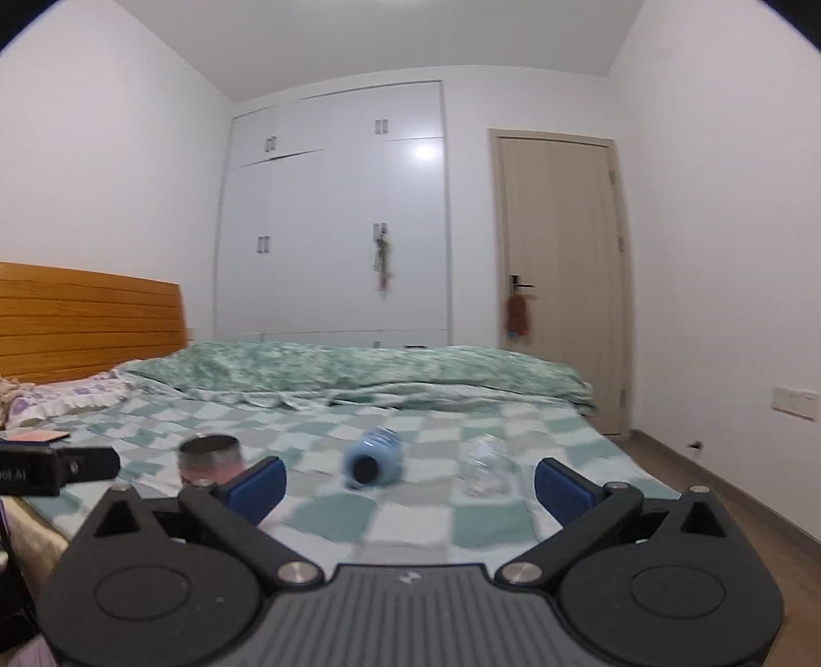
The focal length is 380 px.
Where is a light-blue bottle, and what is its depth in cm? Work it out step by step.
Location: (372, 462)
Endpoints: (343, 461), (402, 453)
Apparent size = √((402 - 343)² + (461 - 453)²) = 60 px
Physical size ≈ 9.2 cm
Depth = focal length × physical size / apparent size = 380 × 9.2 / 60 = 58.3 cm
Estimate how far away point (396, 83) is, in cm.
223.9
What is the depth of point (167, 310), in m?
1.948
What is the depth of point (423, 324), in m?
2.368
